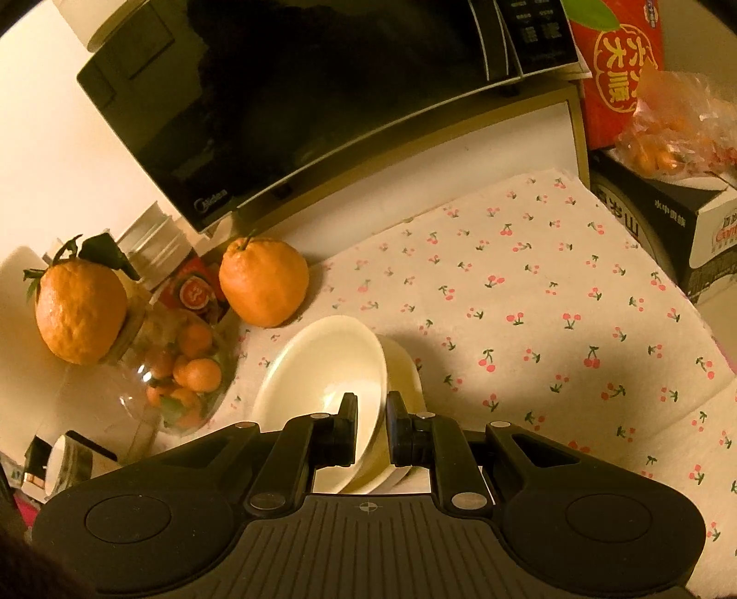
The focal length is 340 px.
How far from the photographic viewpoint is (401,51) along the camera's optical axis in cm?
21.8

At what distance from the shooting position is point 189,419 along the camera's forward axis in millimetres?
298

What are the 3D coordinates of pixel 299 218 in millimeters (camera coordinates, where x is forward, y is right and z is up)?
(378, -81, 114)

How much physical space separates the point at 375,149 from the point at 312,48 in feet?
0.46

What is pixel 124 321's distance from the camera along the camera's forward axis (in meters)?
0.25

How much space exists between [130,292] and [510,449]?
34.5cm

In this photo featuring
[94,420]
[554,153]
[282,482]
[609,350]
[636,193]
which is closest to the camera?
[282,482]

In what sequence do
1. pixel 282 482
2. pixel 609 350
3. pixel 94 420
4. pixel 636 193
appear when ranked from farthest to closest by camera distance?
pixel 636 193 → pixel 94 420 → pixel 609 350 → pixel 282 482

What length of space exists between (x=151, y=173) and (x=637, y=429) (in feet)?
1.43

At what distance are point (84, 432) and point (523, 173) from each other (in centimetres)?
57.6

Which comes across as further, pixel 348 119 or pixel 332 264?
pixel 332 264

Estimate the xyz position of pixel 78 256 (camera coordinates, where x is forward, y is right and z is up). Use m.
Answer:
(0.221, -0.260, 0.055)

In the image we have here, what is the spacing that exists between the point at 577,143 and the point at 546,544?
0.44 metres

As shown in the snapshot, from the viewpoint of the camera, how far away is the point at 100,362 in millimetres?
245

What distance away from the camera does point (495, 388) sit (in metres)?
0.21

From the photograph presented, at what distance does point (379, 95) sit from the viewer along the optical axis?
247 millimetres

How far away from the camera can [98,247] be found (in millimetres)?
236

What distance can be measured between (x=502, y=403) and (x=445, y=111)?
0.30 meters

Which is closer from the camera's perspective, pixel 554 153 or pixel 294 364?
pixel 294 364

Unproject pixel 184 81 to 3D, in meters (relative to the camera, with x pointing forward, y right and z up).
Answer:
(0.209, -0.157, 0.201)

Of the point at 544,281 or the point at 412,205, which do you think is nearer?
the point at 544,281

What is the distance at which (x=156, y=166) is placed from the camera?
0.26 meters

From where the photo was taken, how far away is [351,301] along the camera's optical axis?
33.1cm
